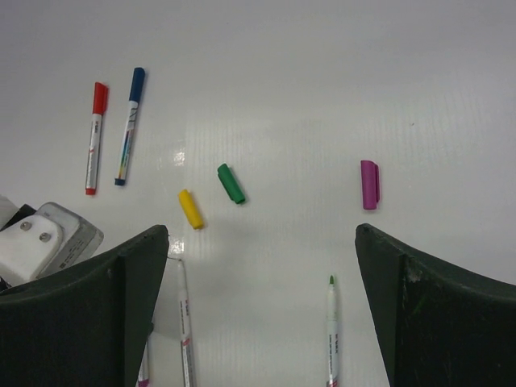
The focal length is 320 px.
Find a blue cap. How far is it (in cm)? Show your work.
Pixel: (139, 76)
Endpoints: (134, 101), (140, 67)
Size in the image = √((140 - 134)² + (101 - 67)²) = 35 px
True size ≈ 4.1 cm
Depth = focal length · true size / size in the image = 320 · 4.1 / 35 = 37.5 cm
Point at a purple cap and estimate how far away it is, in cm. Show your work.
Pixel: (369, 168)
Endpoints: (369, 161), (372, 209)
Size in the image = √((372 - 369)² + (209 - 161)²) = 48 px
True size ≈ 4.1 cm
Depth = focal length · true size / size in the image = 320 · 4.1 / 48 = 27.3 cm
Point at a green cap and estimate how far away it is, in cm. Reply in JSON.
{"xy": [226, 177], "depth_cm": 31.0}
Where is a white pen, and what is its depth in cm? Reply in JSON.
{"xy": [332, 318], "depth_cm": 26.3}
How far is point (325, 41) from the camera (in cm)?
30.7
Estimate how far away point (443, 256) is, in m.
0.248
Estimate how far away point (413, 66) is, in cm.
27.6
